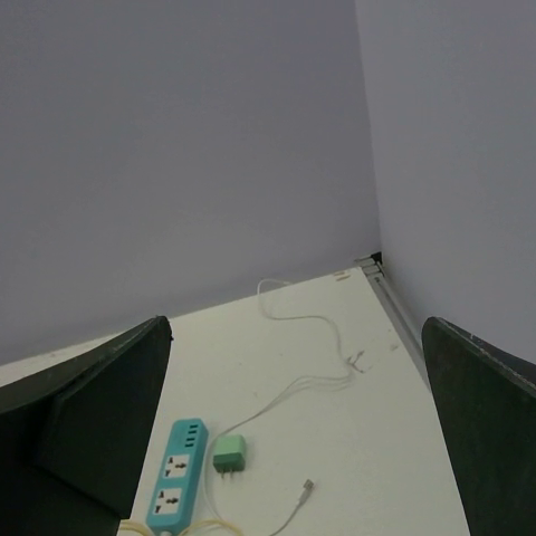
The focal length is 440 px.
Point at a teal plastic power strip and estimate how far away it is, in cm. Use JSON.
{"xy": [170, 514], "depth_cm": 55.9}
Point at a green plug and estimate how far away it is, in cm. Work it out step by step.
Pixel: (229, 449)
Endpoints: (228, 436), (228, 471)
Size in pixels = 471 - 436 = 35 px
Real size ≈ 4.9 cm
Distance from the camera = focal length × real size / size in pixels = 440 × 4.9 / 35 = 61.6 cm
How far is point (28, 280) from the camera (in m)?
0.864
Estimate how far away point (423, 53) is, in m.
0.544
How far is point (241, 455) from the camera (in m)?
0.624
